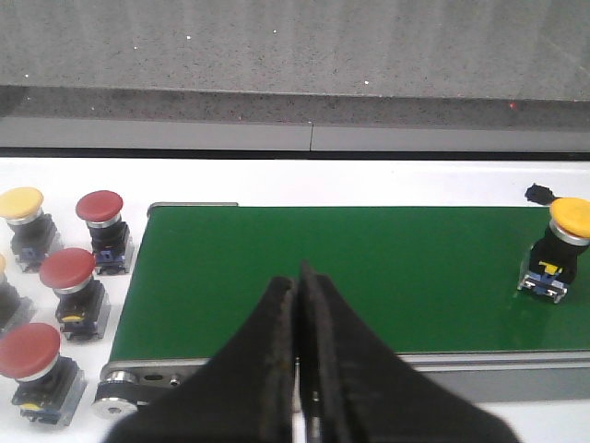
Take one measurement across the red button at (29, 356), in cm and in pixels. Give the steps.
Physical span: about 3.5 cm
Endpoints: (29, 324), (29, 376)
Span in the image = 376 - 324 = 52 px
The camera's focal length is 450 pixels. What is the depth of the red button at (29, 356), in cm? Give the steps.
Distance = focal length * physical span / span in the image = 450 * 3.5 / 52 = 30.3 cm
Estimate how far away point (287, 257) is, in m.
0.366
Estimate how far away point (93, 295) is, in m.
0.368
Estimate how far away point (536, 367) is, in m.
0.318
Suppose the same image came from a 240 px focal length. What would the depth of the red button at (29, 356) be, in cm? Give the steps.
Distance = focal length * physical span / span in the image = 240 * 3.5 / 52 = 16.2 cm
